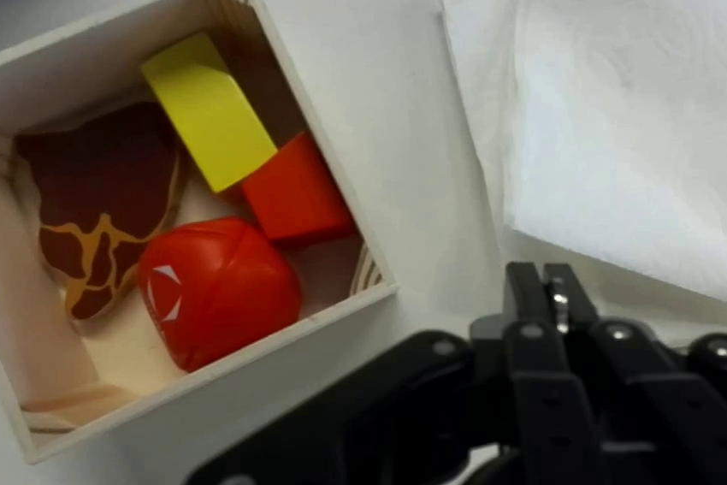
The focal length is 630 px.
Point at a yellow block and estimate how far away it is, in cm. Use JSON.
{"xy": [199, 94], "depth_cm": 24.6}
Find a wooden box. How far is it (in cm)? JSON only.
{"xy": [81, 379], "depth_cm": 24.3}
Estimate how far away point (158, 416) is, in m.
0.263
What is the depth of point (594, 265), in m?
0.270
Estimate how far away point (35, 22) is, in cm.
27.6
